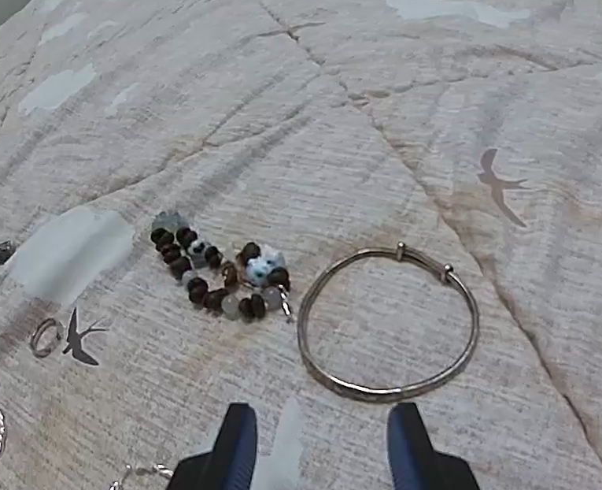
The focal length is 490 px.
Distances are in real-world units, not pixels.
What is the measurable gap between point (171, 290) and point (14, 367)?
93 mm

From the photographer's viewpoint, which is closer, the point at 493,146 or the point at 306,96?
the point at 493,146

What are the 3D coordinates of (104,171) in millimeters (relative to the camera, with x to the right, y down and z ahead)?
(-126, -49, 290)

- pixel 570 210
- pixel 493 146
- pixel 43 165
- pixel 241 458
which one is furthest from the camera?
pixel 43 165

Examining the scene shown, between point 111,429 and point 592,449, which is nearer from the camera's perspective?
point 592,449

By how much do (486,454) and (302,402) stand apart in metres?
0.067

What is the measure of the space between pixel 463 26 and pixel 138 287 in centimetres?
29.8

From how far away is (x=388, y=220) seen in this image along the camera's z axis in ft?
0.698

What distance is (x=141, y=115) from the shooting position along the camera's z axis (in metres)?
0.325

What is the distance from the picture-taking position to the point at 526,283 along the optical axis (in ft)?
0.576

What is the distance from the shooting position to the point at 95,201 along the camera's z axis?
270 mm

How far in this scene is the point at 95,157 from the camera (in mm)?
305

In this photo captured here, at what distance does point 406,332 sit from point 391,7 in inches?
12.37

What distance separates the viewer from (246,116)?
0.957ft

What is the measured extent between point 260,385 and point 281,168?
0.121m

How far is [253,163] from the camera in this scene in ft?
0.846

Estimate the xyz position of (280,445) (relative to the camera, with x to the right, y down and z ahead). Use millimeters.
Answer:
(-8, 69, 157)

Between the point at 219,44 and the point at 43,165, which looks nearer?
the point at 43,165

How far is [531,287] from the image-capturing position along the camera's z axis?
0.568 ft

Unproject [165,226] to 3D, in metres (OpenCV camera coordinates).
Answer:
(-0.067, -0.010, 0.232)

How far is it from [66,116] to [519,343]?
0.374 metres

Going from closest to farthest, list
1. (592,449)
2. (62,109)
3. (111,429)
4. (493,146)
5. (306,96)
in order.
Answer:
1. (592,449)
2. (111,429)
3. (493,146)
4. (306,96)
5. (62,109)

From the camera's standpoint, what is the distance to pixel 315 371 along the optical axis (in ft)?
0.567
